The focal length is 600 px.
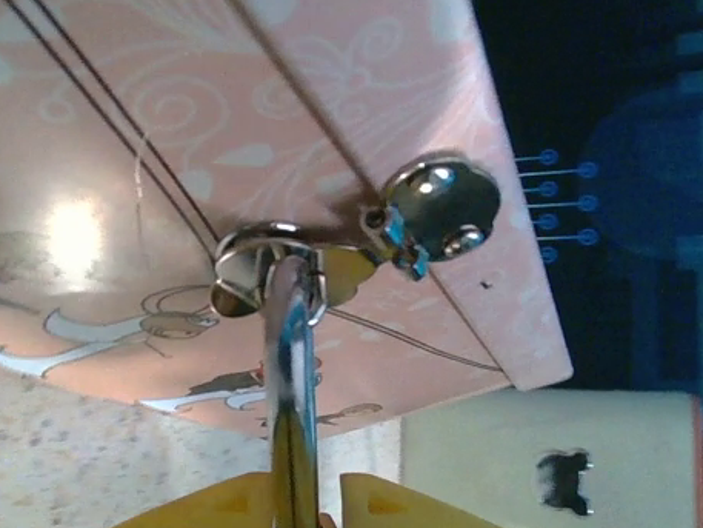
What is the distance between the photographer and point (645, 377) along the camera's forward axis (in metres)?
0.602

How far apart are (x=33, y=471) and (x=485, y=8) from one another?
2.401ft

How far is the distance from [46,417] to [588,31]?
0.699 m

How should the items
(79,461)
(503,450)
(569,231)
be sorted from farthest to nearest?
1. (569,231)
2. (503,450)
3. (79,461)

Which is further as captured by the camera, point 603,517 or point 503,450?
point 503,450

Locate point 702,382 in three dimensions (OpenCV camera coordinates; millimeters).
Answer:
(328, 112, 584)

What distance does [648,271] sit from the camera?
0.621m

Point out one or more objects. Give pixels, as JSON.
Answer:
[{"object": "padlock", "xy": [296, 380]}, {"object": "pink box", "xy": [117, 71]}, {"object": "metal ring", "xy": [262, 247]}]

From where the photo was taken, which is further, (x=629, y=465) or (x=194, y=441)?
(x=629, y=465)

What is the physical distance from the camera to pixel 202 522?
0.235 ft

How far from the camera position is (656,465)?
0.405 meters

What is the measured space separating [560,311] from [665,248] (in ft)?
0.380

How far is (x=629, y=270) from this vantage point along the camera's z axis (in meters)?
0.627

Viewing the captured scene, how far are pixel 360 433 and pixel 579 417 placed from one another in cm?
15.8

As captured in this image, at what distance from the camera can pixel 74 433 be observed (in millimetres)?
180

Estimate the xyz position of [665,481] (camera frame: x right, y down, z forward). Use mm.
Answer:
(204, 142, 401)

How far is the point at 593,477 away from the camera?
41.8 centimetres

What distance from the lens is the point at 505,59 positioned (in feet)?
2.375
